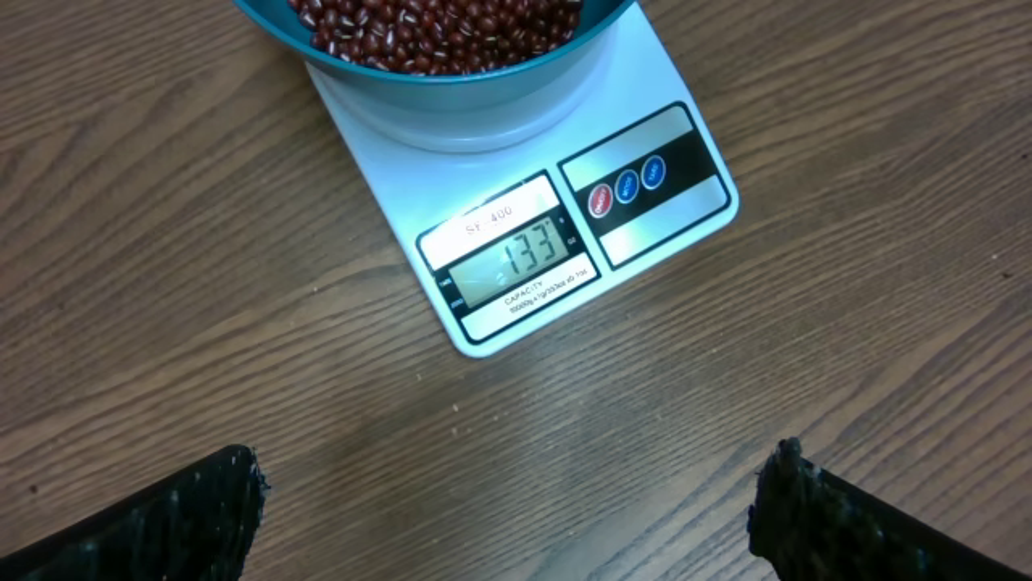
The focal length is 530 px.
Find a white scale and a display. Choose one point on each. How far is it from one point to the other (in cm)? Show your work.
White scale: at (542, 192), depth ≈ 23.7 cm
Display: at (528, 250), depth ≈ 23.7 cm
Gap in the image plane ≈ 2.7 cm
Depth gap = 23.7 - 23.7 = 0.0 cm
Straight-line distance = √(gap in the image plane² + depth gap²) = √(2.7² + 0.0²) = 2.7 cm
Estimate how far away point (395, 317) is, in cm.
25.0
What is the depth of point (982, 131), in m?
0.274
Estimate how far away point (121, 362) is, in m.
0.241
